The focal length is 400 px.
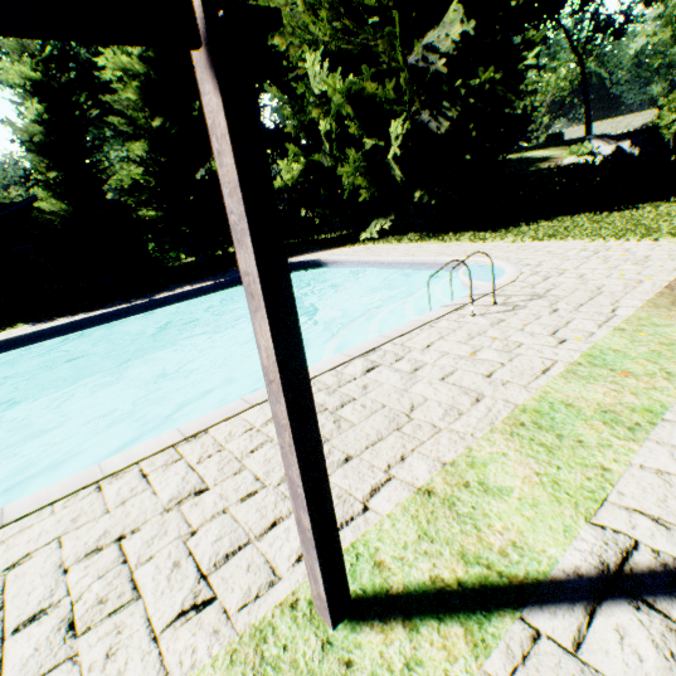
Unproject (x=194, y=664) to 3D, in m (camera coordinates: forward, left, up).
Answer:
(2.23, 0.78, -1.75)

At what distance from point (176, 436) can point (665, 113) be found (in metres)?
45.2

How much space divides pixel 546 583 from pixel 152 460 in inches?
139

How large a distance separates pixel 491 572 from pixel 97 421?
11.2 m

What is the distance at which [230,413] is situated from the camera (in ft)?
15.6

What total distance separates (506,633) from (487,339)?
4131 millimetres

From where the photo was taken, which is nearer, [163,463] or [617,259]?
[163,463]

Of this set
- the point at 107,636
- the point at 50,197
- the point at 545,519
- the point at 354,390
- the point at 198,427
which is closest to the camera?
the point at 107,636

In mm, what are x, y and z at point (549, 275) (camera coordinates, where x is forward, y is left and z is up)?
(8552, -4355, 1326)

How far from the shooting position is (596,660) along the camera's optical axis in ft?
6.72

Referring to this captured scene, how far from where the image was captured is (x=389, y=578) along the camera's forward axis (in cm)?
257

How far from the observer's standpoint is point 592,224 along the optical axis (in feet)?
43.7

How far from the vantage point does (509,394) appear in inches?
172

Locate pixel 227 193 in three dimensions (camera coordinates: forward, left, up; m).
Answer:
(1.63, 0.47, 0.61)

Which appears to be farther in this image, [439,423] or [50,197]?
[50,197]

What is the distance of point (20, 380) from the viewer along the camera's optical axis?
1135 centimetres

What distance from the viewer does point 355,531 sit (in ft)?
9.62

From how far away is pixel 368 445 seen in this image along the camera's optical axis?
3.88 metres

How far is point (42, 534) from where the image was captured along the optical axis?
3326mm

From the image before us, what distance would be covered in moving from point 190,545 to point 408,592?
159 cm

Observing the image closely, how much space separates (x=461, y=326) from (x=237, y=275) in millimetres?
10940

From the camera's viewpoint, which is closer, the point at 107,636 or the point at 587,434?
the point at 107,636

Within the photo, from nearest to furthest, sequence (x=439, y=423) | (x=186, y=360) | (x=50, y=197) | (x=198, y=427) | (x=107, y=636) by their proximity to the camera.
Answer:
(x=107, y=636) < (x=439, y=423) < (x=198, y=427) < (x=186, y=360) < (x=50, y=197)
